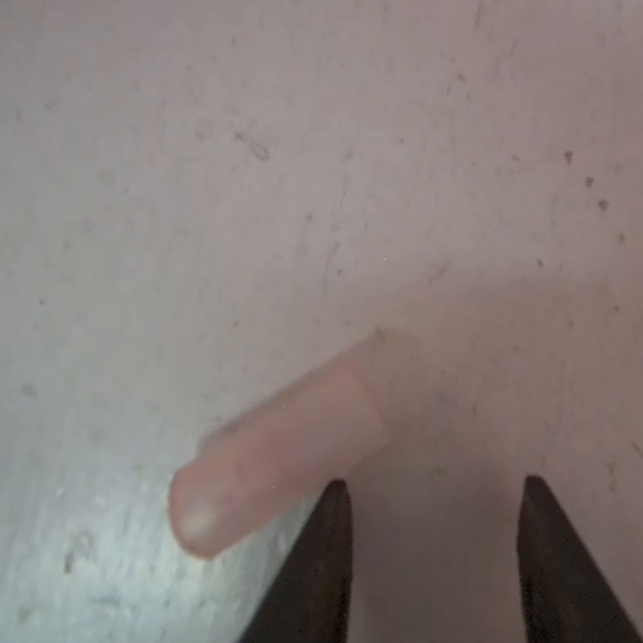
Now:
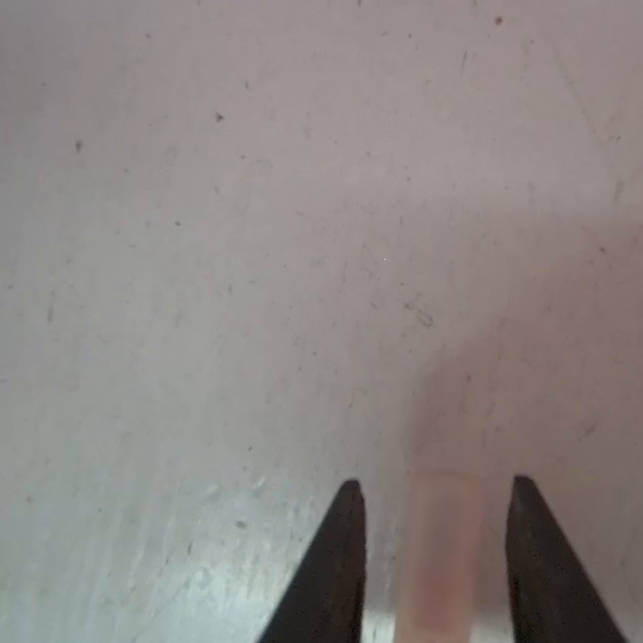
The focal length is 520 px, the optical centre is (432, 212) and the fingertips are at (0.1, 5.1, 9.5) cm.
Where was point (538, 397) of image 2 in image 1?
[388, 234]
